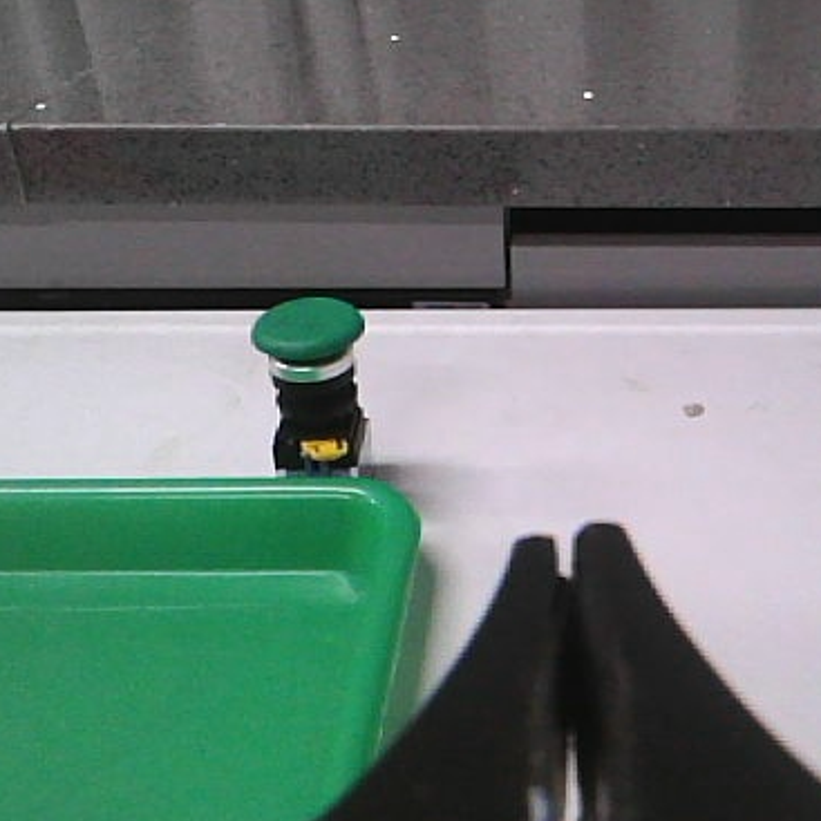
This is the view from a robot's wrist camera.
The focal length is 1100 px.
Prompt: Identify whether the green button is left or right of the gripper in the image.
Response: left

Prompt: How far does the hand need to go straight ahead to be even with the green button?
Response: 25.8 cm

